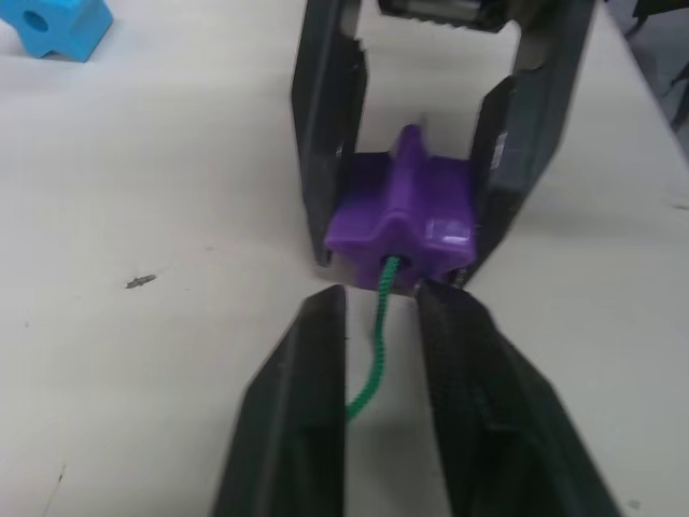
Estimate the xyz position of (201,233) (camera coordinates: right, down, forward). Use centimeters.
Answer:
(-4.0, -0.7, 11.9)

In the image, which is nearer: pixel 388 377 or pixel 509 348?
pixel 509 348

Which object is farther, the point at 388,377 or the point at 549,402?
the point at 388,377

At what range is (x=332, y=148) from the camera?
0.306 feet

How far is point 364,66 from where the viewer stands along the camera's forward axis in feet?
0.325

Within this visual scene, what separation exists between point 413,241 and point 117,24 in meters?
0.170

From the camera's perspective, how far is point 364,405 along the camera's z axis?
0.300 ft

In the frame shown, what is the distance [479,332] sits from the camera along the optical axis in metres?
0.076

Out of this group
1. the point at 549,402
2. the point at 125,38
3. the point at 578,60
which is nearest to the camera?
the point at 549,402

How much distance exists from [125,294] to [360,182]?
0.067 meters

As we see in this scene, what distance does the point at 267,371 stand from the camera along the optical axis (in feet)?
0.234

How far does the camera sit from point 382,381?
9.6 centimetres

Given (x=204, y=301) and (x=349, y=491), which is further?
(x=204, y=301)

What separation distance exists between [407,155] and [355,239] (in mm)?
22

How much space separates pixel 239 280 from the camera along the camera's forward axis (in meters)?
0.112

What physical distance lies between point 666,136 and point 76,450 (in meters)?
0.197

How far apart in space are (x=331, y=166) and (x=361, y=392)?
0.050 meters

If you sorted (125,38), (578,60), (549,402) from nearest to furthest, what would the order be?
(549,402), (578,60), (125,38)

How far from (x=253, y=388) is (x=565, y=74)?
0.088 m

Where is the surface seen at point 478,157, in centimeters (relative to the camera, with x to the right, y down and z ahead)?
(3.1, -2.3, 9.7)

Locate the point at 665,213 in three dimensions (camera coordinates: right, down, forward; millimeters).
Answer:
(98, -13, 127)

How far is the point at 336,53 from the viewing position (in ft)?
0.299

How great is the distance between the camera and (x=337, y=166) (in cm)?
9.4
